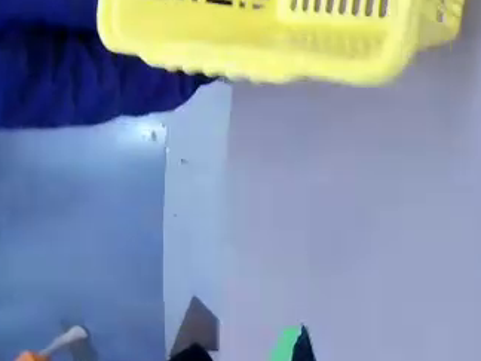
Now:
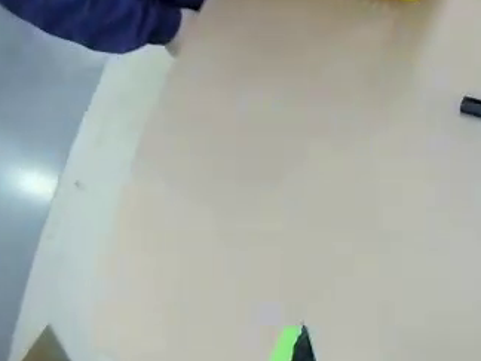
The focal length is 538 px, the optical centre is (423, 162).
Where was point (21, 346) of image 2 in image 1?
[174, 327]
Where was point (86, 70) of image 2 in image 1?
hidden
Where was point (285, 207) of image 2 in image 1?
[376, 279]
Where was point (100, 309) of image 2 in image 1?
out of view
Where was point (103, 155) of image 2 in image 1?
[198, 128]
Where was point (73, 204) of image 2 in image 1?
[184, 181]
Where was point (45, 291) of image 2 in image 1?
[182, 268]
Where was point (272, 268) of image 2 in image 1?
[378, 333]
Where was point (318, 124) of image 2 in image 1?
[386, 194]
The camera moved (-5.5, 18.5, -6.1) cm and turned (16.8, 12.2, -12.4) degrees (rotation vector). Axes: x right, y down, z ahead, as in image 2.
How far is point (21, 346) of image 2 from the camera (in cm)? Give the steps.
Same point in image 1: (174, 327)
Lens distortion: too large to triangulate
Estimated depth ≈ 147.2 cm
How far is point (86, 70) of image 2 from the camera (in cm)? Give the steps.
Same point in image 1: hidden, so can't triangulate
Estimated depth ≈ 166.8 cm
